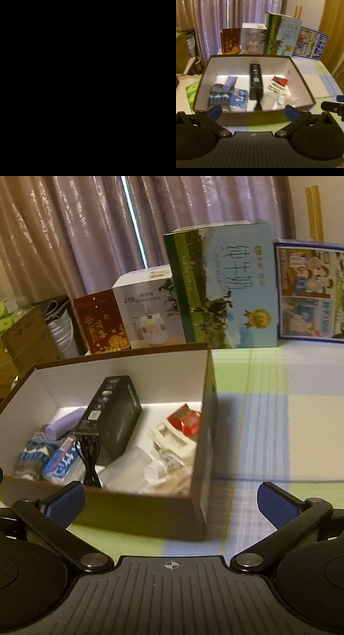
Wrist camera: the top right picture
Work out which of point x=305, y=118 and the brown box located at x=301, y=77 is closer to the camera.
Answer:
point x=305, y=118
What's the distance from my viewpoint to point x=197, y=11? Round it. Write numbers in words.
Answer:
eighty-five centimetres
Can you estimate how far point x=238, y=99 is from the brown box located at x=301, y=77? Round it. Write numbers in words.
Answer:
twenty-four centimetres
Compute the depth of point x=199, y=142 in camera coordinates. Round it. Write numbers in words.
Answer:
four centimetres
